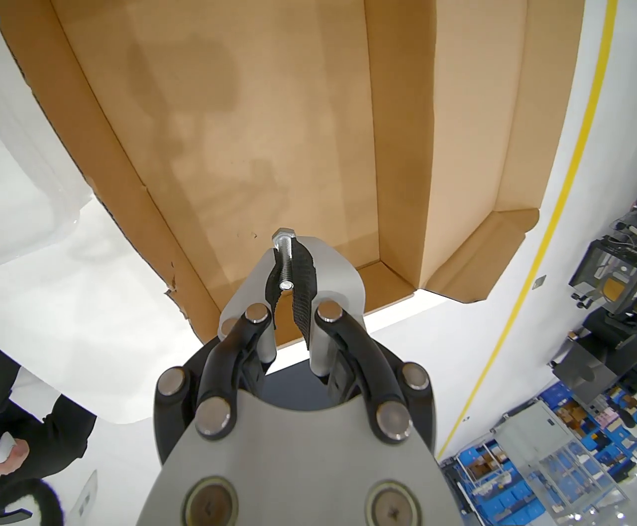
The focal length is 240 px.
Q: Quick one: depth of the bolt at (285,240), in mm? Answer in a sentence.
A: The range from the camera to the bolt at (285,240) is 127 mm.
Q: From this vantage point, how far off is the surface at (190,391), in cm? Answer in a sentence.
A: From the lens, the surface at (190,391) is about 6.9 cm away.
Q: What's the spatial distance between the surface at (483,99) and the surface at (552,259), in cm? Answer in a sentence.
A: From the surface at (483,99) to the surface at (552,259) it is 236.5 cm.
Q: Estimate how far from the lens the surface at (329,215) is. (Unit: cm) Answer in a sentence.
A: From the lens, the surface at (329,215) is about 24.8 cm away.
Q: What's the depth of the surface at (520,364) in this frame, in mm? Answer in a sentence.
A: From the viewpoint of this photo, the surface at (520,364) is 2870 mm away.
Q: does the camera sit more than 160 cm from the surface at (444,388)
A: yes
